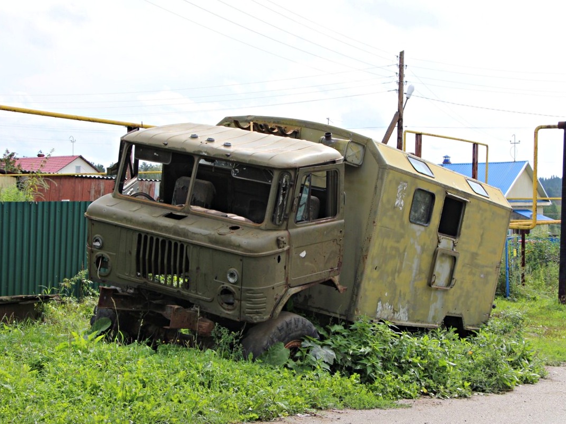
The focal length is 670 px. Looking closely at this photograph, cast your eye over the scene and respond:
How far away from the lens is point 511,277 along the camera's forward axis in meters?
18.6

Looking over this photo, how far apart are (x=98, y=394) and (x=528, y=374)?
20.5 ft

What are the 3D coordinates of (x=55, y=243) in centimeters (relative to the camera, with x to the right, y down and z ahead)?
(-394, 54, 1158)

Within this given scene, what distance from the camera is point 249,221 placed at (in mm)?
7232

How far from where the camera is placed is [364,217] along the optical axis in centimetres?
835

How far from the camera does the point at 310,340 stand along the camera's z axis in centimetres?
764

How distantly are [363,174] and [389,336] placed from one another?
2044mm

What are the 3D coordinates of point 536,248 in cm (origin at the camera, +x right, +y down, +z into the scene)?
(794, 115, 2073)

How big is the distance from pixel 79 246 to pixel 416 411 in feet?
23.9

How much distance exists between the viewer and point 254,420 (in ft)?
18.7

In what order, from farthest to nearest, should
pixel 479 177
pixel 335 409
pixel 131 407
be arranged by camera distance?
pixel 479 177 > pixel 335 409 > pixel 131 407

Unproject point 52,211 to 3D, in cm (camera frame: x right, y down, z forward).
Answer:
(-400, -1, 1159)

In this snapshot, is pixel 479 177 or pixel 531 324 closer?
pixel 531 324

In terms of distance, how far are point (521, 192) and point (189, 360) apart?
4638 cm

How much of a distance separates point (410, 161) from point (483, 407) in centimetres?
345

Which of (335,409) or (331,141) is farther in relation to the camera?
(331,141)

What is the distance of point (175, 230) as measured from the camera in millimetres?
7102

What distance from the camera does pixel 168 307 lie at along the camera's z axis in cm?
710

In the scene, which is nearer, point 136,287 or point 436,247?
point 136,287

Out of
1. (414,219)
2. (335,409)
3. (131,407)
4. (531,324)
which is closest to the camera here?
(131,407)

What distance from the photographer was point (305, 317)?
838 cm

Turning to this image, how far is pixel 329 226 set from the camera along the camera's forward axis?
310 inches

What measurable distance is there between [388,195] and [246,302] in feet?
8.68
